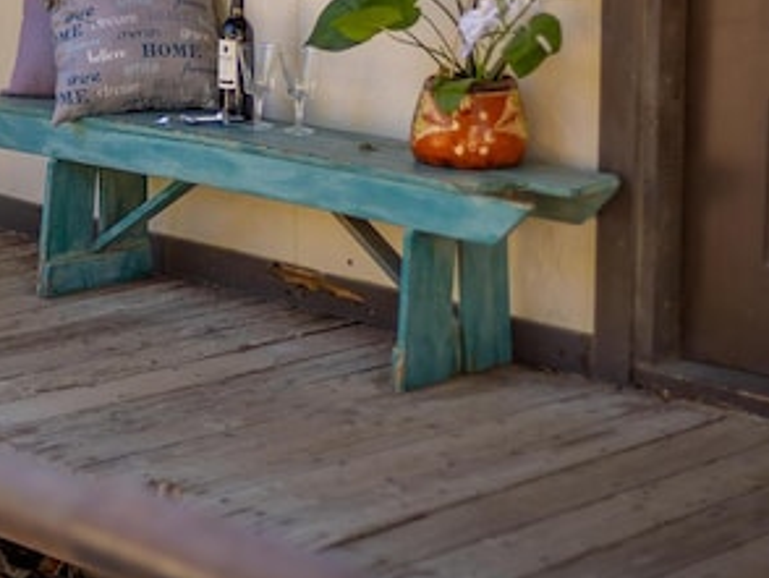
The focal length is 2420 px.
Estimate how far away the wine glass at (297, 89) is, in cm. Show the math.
Edges: (299, 46), (308, 133)
True size ≈ 21.6 cm
Size in the image = √((308 − 299)² + (133 − 46)²) = 87 px
Depth = focal length × true size / size in the image = 2420 × 21.6 / 87 = 600.8 cm
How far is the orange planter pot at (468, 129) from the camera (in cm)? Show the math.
Edges: (411, 123), (527, 123)
True size ≈ 25.4 cm
Size in the image = 527 − 411 = 116 px
Depth = focal length × true size / size in the image = 2420 × 25.4 / 116 = 529.9 cm
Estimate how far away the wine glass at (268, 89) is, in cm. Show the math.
Edges: (271, 42), (263, 129)
True size ≈ 21.4 cm
Size in the image = √((271 − 263)² + (129 − 42)²) = 87 px
Depth = focal length × true size / size in the image = 2420 × 21.4 / 87 = 595.3 cm
